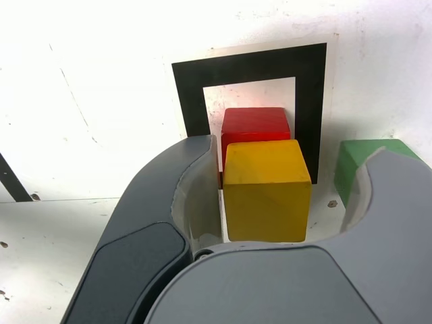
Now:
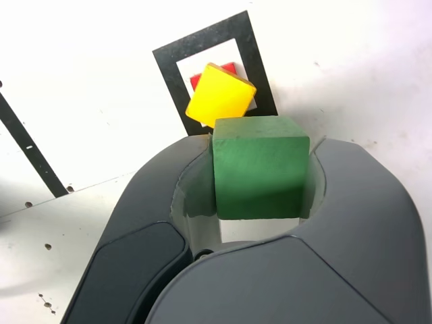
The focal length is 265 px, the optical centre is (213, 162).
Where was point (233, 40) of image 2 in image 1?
[293, 79]
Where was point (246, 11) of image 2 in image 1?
[324, 44]
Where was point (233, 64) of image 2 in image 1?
[282, 110]
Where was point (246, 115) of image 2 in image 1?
hidden
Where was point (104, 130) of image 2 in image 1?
[87, 146]
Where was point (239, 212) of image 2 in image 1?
moved
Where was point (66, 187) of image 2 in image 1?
[30, 194]
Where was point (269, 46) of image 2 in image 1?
[338, 100]
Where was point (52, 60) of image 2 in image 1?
[20, 38]
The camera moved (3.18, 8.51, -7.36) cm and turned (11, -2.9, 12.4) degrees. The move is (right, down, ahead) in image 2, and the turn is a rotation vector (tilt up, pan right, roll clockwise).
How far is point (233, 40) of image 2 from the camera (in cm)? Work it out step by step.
In image 1: (293, 79)
Lens distortion: small
Corrected for the turn = (293, 79) rotated by (-11, 2.9, -12.4) degrees = (290, 115)
Shift in y = 115 - 40 = 75 px
Pixels from centre = 115 - 162 = -47 px
Depth = (focal length × move down - pixels from centre × move ahead) / shift = (265 × 8.51 - (-47) × (-7.36)) / 75 = (2255.15 - 345.92) / 75 = 1909.23 / 75 = 25.5 cm
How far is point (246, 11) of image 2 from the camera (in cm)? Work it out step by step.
In image 1: (324, 44)
Lens distortion: small
Corrected for the turn = (324, 44) rotated by (-11, 2.9, -12.4) degrees = (310, 78)
Shift in y = 78 - 11 = 67 px
Pixels from centre = 78 - 162 = -84 px
Depth = (focal length × move down - pixels from centre × move ahead) / shift = (265 × 8.51 - (-84) × (-7.36)) / 67 = (2255.15 - 618.24) / 67 = 1636.91 / 67 = 24.4 cm
